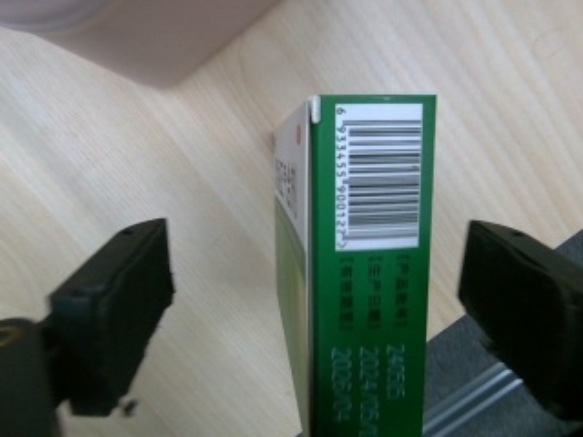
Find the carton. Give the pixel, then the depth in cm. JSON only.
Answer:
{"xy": [368, 274], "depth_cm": 9.4}

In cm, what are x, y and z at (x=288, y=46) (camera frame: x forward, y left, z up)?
(21.4, 0.2, 9.3)

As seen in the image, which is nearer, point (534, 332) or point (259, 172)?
point (534, 332)

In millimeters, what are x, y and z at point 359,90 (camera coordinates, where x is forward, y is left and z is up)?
(221, -38, 72)

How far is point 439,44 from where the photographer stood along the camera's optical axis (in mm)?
220

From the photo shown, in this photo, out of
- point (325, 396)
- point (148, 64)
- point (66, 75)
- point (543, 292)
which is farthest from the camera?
point (66, 75)

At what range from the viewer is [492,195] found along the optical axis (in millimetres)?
237

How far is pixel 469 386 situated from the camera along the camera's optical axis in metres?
1.004

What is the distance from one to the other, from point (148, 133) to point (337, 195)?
161 millimetres

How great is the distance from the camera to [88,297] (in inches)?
2.44

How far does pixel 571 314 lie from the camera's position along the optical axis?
0.064 m

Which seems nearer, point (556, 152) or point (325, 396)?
point (325, 396)

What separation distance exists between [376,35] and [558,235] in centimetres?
16.4

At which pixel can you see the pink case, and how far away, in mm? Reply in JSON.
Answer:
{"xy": [141, 35], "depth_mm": 125}

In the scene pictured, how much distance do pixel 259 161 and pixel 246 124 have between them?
0.070ft

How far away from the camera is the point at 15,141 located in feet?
0.692

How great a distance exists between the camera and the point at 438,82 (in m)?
0.224

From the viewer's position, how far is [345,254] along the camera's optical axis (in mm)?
92

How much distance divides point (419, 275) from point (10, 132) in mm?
225
